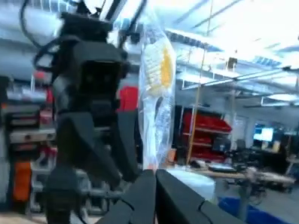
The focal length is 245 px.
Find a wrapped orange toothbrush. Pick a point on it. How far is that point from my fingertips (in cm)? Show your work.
Where the fingertips would meet: pixel (154, 178), depth ~ 10.9 cm
Wrapped orange toothbrush: pixel (157, 83), depth ~ 12.2 cm
Ahead = object depth - fingertip depth = 12.2 - 10.9 = 1.3 cm
Right of the fingertips ~ 0.3 cm
Down from the fingertips ~ -4.5 cm
Total distance = sqrt(ahead**2 + right**2 + down**2) = sqrt(1.3**2 + 0.3**2 + (-4.5)**2) = 4.7 cm
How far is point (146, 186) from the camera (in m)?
0.085
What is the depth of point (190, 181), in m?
0.417
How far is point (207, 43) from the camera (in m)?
4.237
